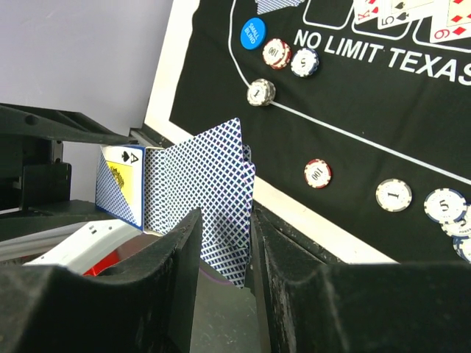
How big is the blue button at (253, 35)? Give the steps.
Real size ≈ 5.1 cm
Edges: (253, 18), (253, 48)
Size in pixels = 48 - 18 = 30 px
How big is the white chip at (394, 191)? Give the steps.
Real size ≈ 4.0 cm
Edges: (394, 179), (394, 211)
Size in pixels = 211 - 179 = 32 px
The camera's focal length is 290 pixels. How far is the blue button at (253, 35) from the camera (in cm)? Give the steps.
Depth = focal length × real size / size in pixels = 290 × 5.1 / 30 = 49.3 cm
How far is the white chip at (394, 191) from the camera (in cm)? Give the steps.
Depth = focal length × real size / size in pixels = 290 × 4.0 / 32 = 36.2 cm
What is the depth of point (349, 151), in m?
0.39
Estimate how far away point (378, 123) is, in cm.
36.7
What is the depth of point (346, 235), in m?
0.40
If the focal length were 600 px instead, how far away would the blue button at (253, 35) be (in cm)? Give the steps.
Depth = focal length × real size / size in pixels = 600 × 5.1 / 30 = 102.0 cm
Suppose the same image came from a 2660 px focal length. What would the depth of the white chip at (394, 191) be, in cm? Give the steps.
Depth = focal length × real size / size in pixels = 2660 × 4.0 / 32 = 332.5 cm
